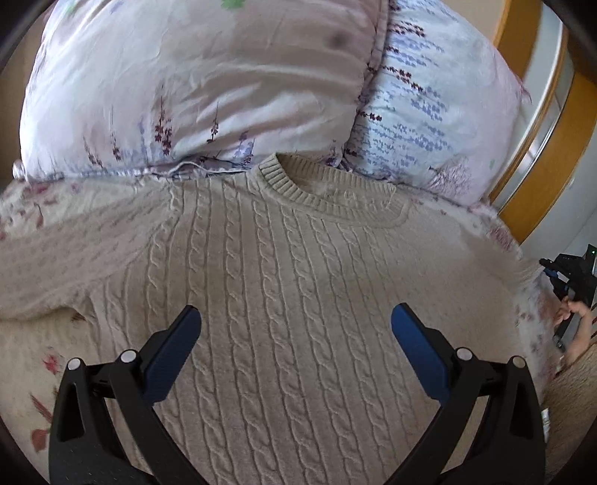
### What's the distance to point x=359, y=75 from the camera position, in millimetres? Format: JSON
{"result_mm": 240}

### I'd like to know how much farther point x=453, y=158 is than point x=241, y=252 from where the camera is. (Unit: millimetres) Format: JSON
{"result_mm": 130}

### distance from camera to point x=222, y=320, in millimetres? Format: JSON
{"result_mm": 145}

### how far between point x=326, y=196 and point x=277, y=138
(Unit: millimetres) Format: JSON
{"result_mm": 90}

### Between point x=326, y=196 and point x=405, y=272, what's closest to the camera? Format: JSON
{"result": "point x=405, y=272"}

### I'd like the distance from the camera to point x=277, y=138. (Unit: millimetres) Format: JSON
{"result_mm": 234}

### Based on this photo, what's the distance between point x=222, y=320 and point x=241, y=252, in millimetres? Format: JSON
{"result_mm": 61}

